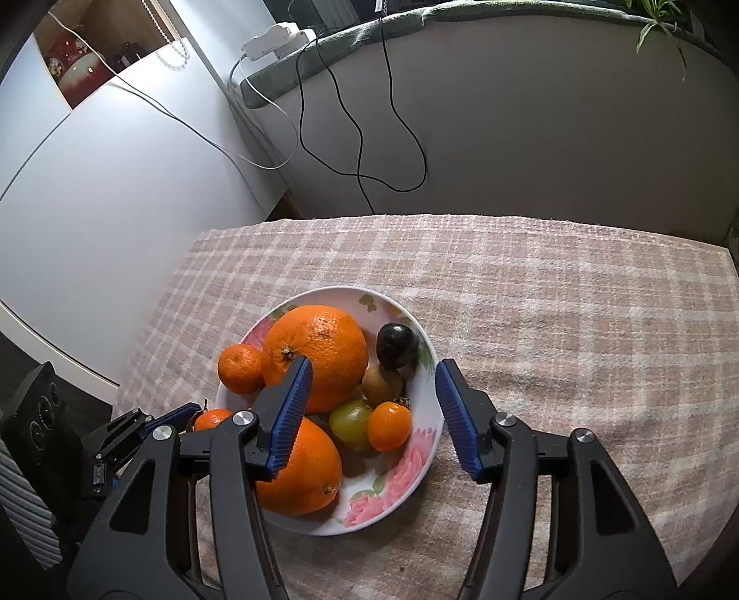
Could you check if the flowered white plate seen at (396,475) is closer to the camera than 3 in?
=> Nope
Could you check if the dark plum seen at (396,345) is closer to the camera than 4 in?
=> Nope
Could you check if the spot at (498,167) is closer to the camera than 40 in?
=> Yep
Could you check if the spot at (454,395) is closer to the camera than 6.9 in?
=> Yep
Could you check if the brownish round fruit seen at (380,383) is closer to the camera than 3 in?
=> Nope
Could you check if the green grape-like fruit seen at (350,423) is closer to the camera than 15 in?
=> Yep
